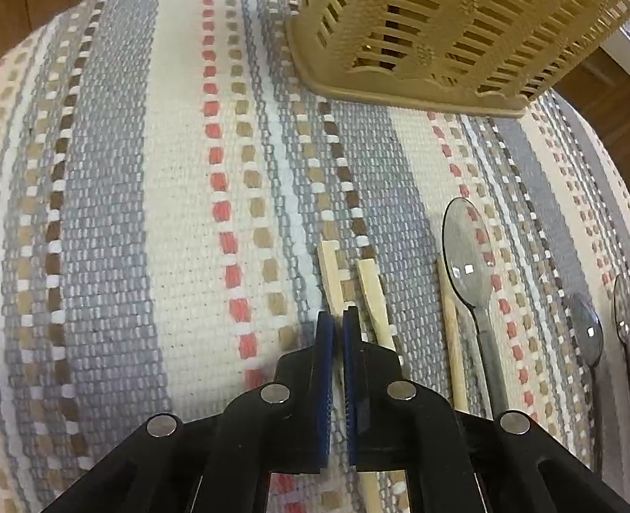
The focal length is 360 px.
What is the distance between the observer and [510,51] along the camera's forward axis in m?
0.152

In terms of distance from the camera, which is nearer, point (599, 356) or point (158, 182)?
point (158, 182)

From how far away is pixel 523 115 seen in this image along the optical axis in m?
0.232

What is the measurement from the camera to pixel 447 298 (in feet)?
0.491

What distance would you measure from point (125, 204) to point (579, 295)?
255 millimetres

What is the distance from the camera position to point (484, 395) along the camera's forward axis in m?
0.142

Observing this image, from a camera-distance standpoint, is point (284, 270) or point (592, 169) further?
point (592, 169)

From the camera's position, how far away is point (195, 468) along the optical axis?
68mm

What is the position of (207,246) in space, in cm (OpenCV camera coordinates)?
(-3.9, -0.3, 12.9)

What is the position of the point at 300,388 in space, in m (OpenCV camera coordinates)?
(-0.004, 0.033, 0.087)

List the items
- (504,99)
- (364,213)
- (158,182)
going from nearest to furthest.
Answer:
1. (158,182)
2. (364,213)
3. (504,99)

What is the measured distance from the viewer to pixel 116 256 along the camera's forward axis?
117mm

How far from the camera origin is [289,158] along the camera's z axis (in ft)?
0.501

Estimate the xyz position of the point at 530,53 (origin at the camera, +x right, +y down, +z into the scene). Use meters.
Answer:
(0.121, -0.114, 0.156)

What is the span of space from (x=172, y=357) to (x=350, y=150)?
0.387 ft

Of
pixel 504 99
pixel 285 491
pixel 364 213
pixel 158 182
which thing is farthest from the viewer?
pixel 504 99

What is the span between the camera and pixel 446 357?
0.471 ft

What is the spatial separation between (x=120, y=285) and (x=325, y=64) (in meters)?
0.132

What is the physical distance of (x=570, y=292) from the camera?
7.29 inches

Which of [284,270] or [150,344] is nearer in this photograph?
[150,344]

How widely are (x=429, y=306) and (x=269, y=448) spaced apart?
100 millimetres

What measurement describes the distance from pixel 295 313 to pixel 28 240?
108 millimetres

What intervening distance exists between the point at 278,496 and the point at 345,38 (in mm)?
185
